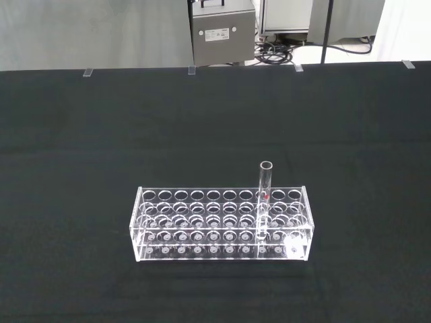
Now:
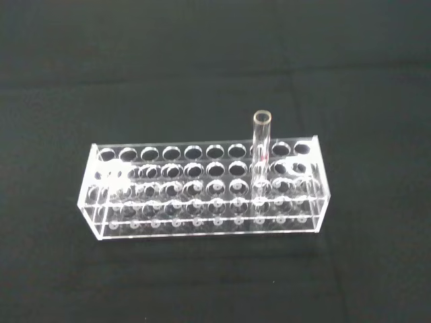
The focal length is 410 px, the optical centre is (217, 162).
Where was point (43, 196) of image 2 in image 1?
[93, 229]
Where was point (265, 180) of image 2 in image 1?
[267, 214]
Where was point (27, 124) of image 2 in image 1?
[80, 176]
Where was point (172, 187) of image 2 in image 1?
[196, 220]
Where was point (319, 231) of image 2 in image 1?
[307, 259]
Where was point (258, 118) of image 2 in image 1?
[263, 166]
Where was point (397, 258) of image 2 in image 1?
[367, 280]
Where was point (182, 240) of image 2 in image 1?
[201, 263]
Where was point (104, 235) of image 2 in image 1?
[142, 257]
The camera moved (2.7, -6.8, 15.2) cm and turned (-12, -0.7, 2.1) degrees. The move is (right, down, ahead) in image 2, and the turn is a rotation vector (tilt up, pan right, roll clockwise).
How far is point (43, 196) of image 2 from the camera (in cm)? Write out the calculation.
Same point in image 1: (93, 229)
Lens distortion: small
Corrected for the turn = (93, 229) rotated by (12, 0.7, -2.1) degrees = (101, 147)
Parallax in x = 101 − 43 = 58 px
Pixels from centre = 101 − 217 = -116 px
Depth = (focal length × move right − pixels from centre × move ahead) / parallax = (410 × 2.7 − (-116) × 15.2) / 58 = (1107 − (-1763.2)) / 58 = 2870.2 / 58 = 49.5 cm
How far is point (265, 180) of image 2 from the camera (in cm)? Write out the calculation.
Same point in image 1: (267, 214)
Lens distortion: small
Corrected for the turn = (267, 214) rotated by (12, 0.7, -2.1) degrees = (272, 126)
Parallax in y = 126 − 180 = -54 px
Pixels from centre = 126 − 162 = -36 px
Depth = (focal length × move down − pixels from centre × move ahead) / parallax = (410 × (-6.8) − (-36) × 15.2) / (-54) = (-2788 − (-547.2)) / (-54) = -2240.8 / (-54) = 41.5 cm
